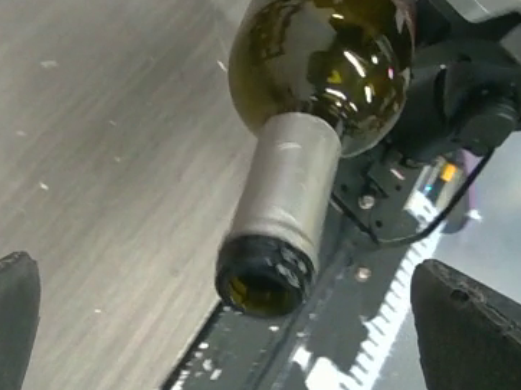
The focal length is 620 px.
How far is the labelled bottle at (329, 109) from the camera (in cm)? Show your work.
True size: about 6.5 cm
Edge pixels: (230, 85), (392, 125)
Size in the image = sqrt((392 - 230)^2 + (125 - 85)^2) = 167 px
Distance from the camera = focal length * true size / size in the image = 620 * 6.5 / 167 = 24.1 cm
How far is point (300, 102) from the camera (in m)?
0.220
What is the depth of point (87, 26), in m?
0.395
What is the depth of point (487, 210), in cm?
56.0
